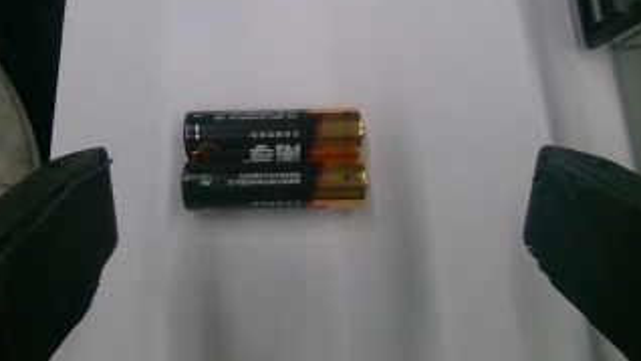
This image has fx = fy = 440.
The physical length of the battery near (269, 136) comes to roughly 49 millimetres.
